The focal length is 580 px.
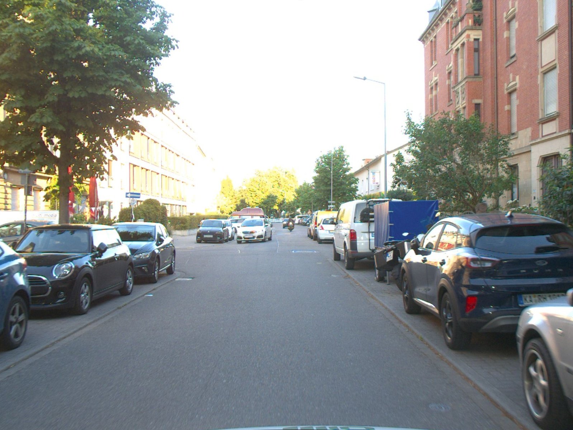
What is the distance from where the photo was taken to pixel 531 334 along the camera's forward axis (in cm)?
461

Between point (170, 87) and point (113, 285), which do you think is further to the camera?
point (170, 87)

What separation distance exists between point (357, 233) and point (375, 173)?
1989 inches

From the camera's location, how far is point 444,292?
7101 mm

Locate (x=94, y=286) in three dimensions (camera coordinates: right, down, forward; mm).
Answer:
(-3301, 1175, 9998)

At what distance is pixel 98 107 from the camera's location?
540 inches

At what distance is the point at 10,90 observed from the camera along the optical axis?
13.3 meters

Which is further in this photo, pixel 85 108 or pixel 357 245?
pixel 357 245

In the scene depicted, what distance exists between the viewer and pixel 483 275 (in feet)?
20.6

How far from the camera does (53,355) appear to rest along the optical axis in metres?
6.88

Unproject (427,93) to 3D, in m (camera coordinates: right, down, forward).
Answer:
(11.35, -9.29, 46.26)

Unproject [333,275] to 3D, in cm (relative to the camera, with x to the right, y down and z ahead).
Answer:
(131, 159, 1603)

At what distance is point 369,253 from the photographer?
1652 cm

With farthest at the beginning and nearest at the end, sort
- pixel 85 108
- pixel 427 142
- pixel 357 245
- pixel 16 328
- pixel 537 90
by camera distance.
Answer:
pixel 537 90
pixel 427 142
pixel 357 245
pixel 85 108
pixel 16 328

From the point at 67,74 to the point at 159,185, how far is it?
60.2 meters

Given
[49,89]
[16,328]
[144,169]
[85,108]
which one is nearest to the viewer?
[16,328]

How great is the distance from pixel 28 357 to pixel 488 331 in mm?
5258

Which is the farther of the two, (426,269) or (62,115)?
(62,115)

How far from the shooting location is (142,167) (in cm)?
6311

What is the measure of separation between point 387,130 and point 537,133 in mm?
7953

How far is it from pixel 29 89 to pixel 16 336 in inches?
323

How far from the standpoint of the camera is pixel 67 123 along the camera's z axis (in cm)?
1362

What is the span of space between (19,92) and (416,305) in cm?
976
